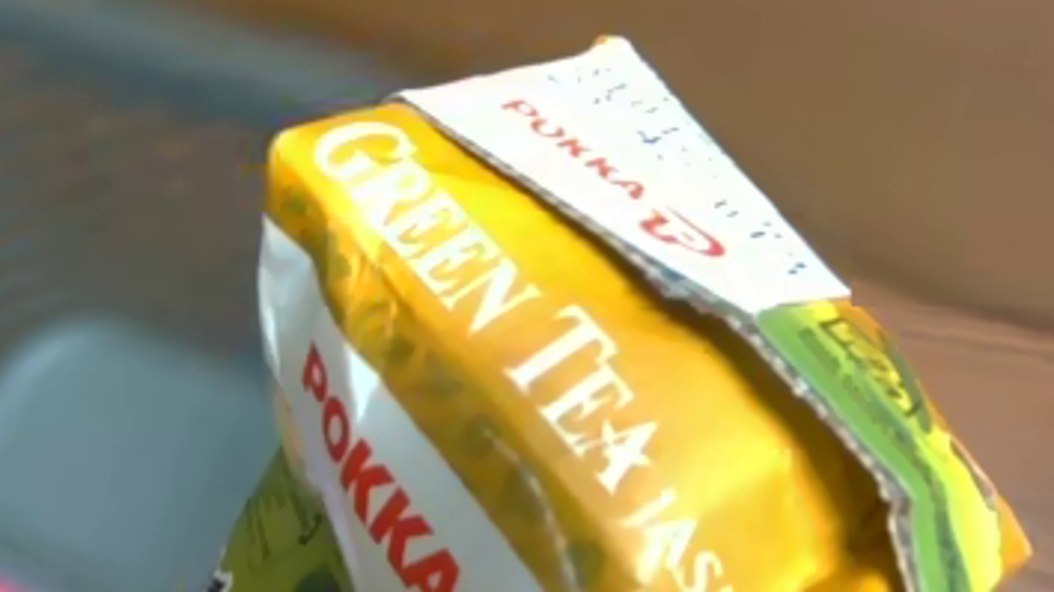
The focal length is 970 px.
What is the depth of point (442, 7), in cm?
61.1
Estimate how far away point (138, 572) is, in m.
0.52
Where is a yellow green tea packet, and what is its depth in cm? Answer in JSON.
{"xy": [620, 486], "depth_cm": 6.4}
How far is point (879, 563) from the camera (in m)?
0.07
